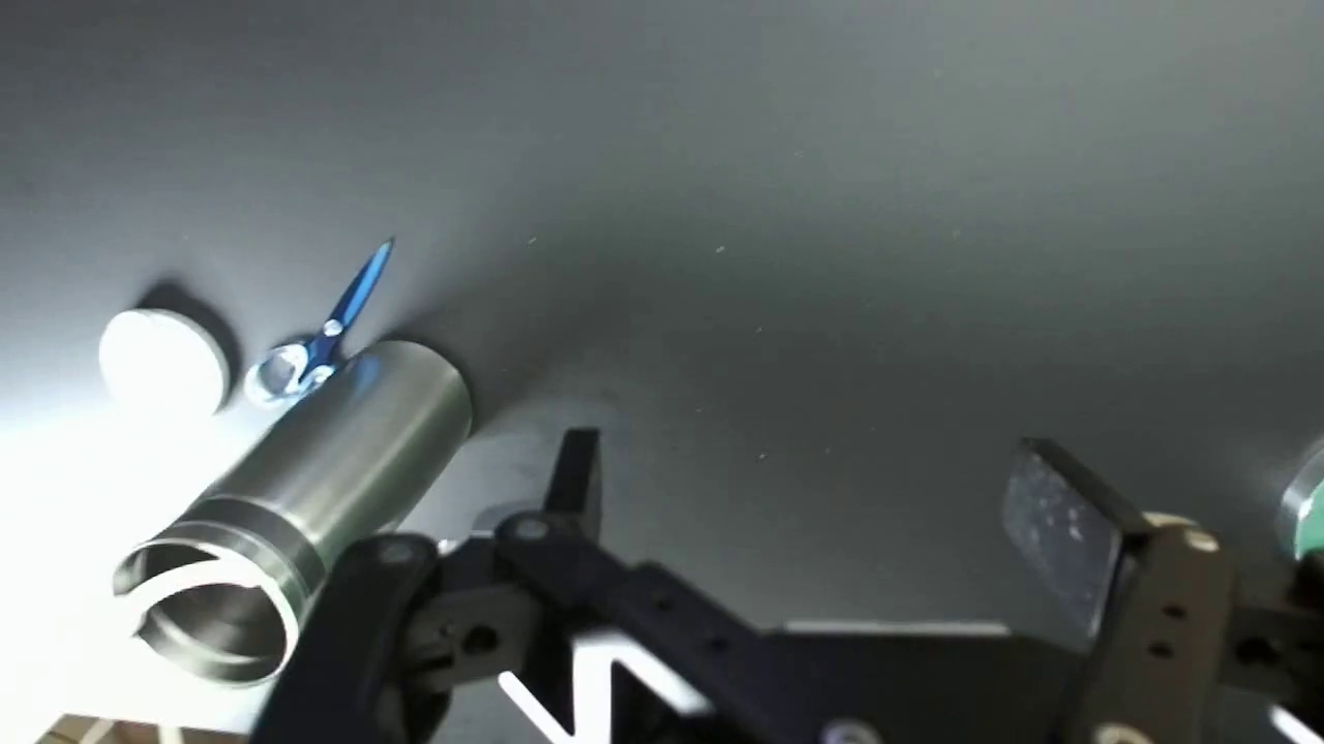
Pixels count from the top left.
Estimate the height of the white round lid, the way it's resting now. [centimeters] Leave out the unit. 1.6
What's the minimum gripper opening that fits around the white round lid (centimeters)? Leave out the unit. 9.2
